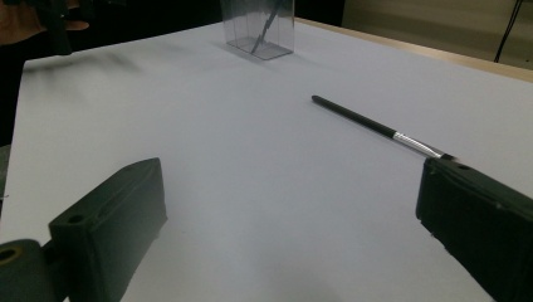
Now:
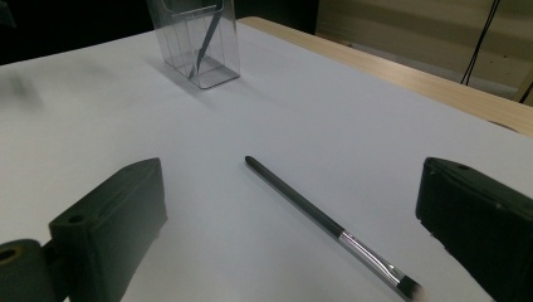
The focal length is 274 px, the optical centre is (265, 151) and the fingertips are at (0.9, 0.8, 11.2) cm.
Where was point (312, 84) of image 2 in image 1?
[357, 57]
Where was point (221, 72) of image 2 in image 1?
[277, 49]
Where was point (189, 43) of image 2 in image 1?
[248, 31]
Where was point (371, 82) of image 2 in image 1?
[409, 55]
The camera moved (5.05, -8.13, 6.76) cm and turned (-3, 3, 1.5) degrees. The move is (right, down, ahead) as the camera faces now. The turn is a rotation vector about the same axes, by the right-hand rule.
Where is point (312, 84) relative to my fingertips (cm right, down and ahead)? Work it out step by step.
Same point in image 1: (357, 57)
Lens distortion: small
Corrected for the turn = (357, 57) rotated by (3, -3, -1.5) degrees = (340, 40)
Disparity in y = 40 - 84 = -44 px
Pixels from centre = 40 - 151 = -111 px
Depth = (focal length * move down - pixels from centre * move ahead) / disparity = (274 * (-8.13) - (-111) * 6.76) / (-44) = (-2227.62 - (-750.36)) / (-44) = -1477.26 / (-44) = 33.6 cm
Right of the camera = (x - centre x) * depth / focal length = (312 - 265) * 33.6 / 274 = 5.8 cm
Down from the camera = (y - centre y) * depth / focal length = (84 - 151) * 33.6 / 274 = -8.2 cm
Offset = (right, down, depth) - fingertips = (5.8, -8.2, 33.6) - (0.9, 0.8, 11.2) = (4.9, -9.0, 22.4) cm
If I closed now, would that point be between the fingertips? no
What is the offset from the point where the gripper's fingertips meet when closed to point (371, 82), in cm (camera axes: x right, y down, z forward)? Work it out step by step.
Same point in image 1: (409, 55)
Lens distortion: small
Corrected for the turn = (409, 55) rotated by (3, -3, -1.5) degrees = (391, 38)
Disparity in y = 38 - 82 = -44 px
Pixels from centre = 38 - 151 = -113 px
Depth = (focal length * move down - pixels from centre * move ahead) / disparity = (274 * (-8.13) - (-113) * 6.76) / (-44) = (-2227.62 - (-763.88)) / (-44) = -1463.74 / (-44) = 33.3 cm
Right of the camera = (x - centre x) * depth / focal length = (371 - 265) * 33.3 / 274 = 12.9 cm
Down from the camera = (y - centre y) * depth / focal length = (82 - 151) * 33.3 / 274 = -8.4 cm
Offset = (right, down, depth) - fingertips = (12.9, -8.4, 33.3) - (0.9, 0.8, 11.2) = (12.0, -9.2, 22.1) cm
If I closed now, would that point be between the fingertips? no
